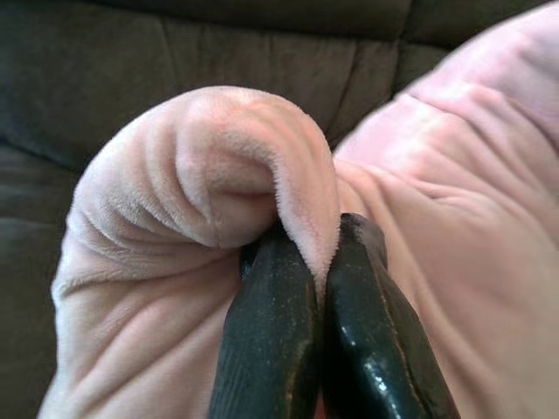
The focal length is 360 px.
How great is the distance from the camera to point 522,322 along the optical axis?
0.110 m

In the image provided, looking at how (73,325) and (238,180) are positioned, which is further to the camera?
(73,325)

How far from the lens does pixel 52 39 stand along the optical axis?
17.57 inches

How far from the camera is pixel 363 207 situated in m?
0.120

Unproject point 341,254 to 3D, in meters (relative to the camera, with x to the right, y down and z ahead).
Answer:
(0.012, 0.009, 0.067)

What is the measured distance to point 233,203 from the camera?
0.074 meters

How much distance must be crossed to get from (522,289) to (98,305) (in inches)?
5.23

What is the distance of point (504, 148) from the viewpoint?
154 millimetres

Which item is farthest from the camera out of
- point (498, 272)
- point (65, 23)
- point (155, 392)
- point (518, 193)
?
point (65, 23)

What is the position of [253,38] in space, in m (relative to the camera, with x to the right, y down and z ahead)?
(-0.040, -0.257, 0.537)

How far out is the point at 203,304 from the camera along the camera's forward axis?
10.0 cm

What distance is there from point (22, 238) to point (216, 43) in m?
0.359

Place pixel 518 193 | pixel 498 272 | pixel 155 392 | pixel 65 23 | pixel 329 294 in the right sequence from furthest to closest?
pixel 65 23 > pixel 518 193 > pixel 498 272 > pixel 155 392 > pixel 329 294

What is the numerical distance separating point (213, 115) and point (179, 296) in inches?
2.13

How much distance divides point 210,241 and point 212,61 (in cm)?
49.9

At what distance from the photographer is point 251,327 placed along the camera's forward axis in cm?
5.7

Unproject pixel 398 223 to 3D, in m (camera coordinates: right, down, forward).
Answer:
(0.042, 0.006, 0.126)

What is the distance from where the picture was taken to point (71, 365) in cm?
9.8

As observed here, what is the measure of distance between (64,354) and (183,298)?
3.8cm

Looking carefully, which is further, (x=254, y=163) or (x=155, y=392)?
(x=155, y=392)

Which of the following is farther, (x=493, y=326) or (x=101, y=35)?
(x=101, y=35)

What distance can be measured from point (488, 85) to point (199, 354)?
6.90 inches

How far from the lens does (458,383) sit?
99 millimetres
